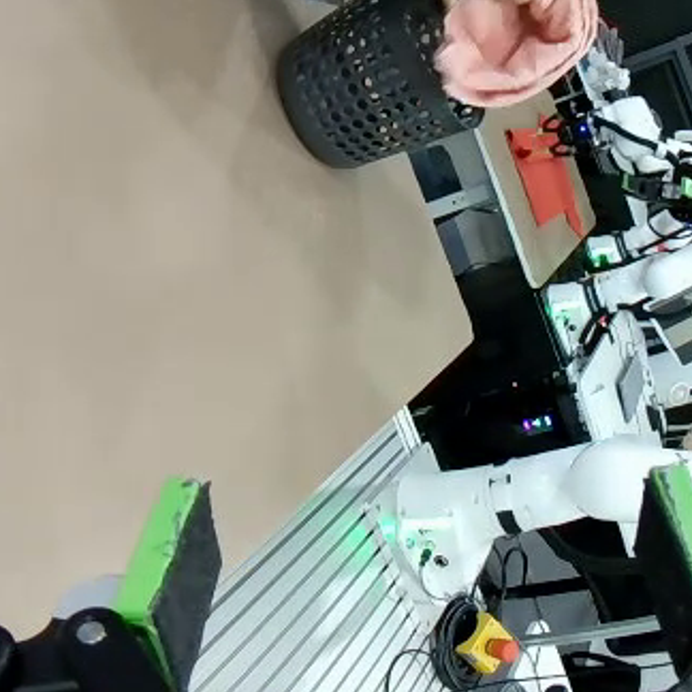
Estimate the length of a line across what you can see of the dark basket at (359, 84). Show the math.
Actual size ~ 19.5 cm
Edges: (343, 7), (399, 152)
Size in pixels = sqrt((399 - 343)**2 + (152 - 7)**2) = 155 px
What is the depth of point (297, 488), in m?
0.75
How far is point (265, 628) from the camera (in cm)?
83.5
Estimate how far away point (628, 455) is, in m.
1.02
